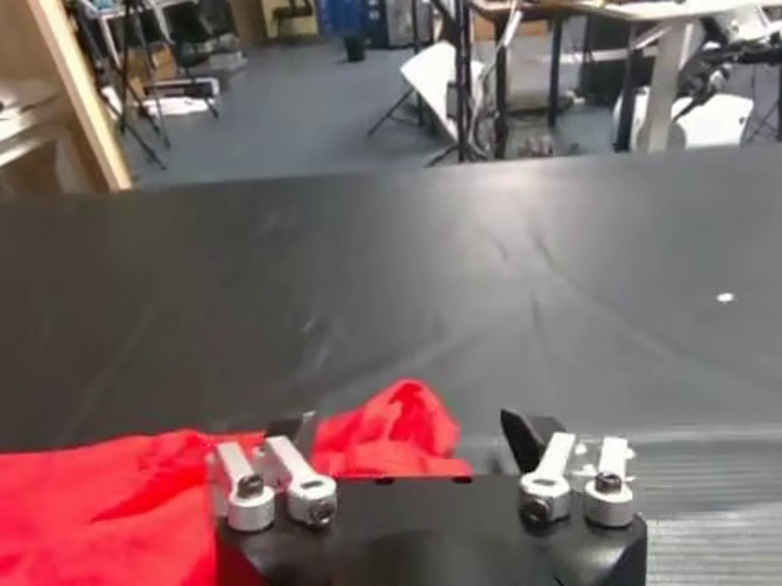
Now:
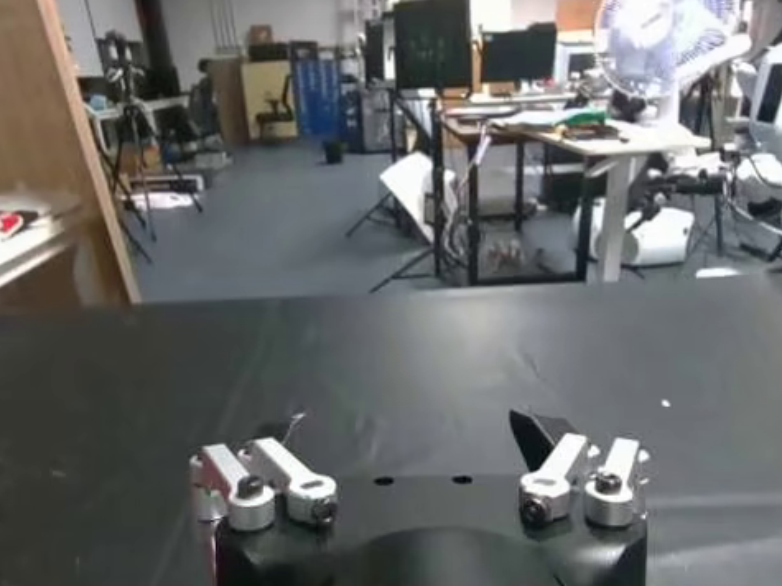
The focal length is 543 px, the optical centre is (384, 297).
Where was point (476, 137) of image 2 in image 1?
[505, 13]
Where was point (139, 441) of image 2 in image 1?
[39, 348]
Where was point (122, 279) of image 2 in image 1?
[104, 178]
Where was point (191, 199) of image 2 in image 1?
[206, 104]
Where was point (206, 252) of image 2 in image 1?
[221, 158]
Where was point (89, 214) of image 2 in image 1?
[65, 107]
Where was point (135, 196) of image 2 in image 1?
[148, 102]
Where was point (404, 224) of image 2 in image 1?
[428, 122]
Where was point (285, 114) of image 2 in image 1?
[304, 8]
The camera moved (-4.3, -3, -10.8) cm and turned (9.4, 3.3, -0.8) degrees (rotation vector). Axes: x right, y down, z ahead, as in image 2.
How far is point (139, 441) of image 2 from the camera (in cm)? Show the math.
Same point in image 1: (39, 348)
Lens distortion: small
Without the rotation = (39, 348) rotated by (-9.4, -3.3, 0.8) degrees = (-19, 439)
Shift in x = -19 - 139 = -158 px
Pixels from centre = -19 - 384 = -403 px
Depth = (focal length * move right - pixels from centre * move ahead) / shift = (543 * (-4.3) - (-403) * (-10.8)) / (-158) = (-2334.9 - 4352.4) / (-158) = -6687.3 / (-158) = 42.3 cm
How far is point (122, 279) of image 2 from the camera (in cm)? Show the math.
Same point in image 1: (104, 178)
Lens distortion: small
Without the rotation = (104, 178) rotated by (-9.4, -3.3, 0.8) degrees = (71, 263)
Shift in x = 71 - 122 = -51 px
Pixels from centre = 71 - 384 = -313 px
Depth = (focal length * move right - pixels from centre * move ahead) / shift = (543 * (-4.3) - (-313) * (-10.8)) / (-51) = (-2334.9 - 3380.4) / (-51) = -5715.3 / (-51) = 112.1 cm
